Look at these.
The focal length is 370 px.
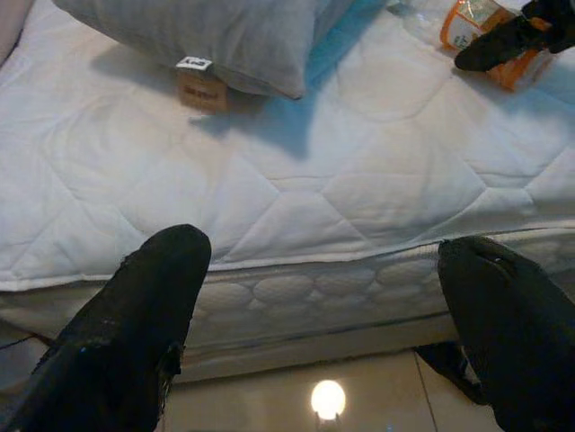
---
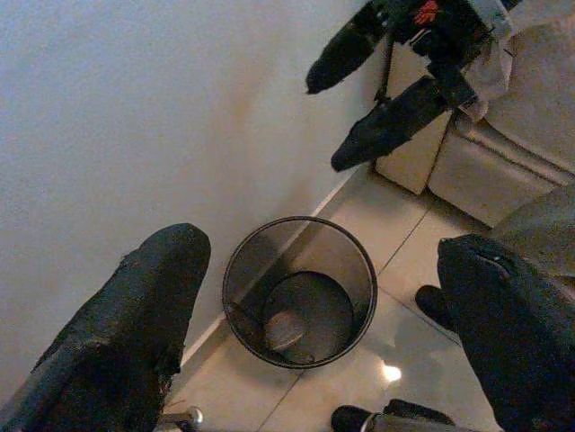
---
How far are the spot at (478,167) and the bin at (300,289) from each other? Straight line: 465 mm.
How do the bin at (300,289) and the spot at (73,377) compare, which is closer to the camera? The spot at (73,377) is closest.
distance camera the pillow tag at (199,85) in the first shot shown 312 mm from the camera.
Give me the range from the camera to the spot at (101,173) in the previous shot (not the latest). 364 mm or so.
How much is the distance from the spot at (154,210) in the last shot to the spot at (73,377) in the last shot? Estimated: 400 mm.
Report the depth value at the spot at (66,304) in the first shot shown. It's 402 mm away.
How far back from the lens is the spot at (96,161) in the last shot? Maybe 339 mm.
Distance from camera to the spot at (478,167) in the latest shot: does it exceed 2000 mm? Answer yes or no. no
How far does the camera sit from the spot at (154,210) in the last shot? Close to 433 mm.
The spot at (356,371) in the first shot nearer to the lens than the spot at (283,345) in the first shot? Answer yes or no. no
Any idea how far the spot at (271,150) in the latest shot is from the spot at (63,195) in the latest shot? I get 302 mm.
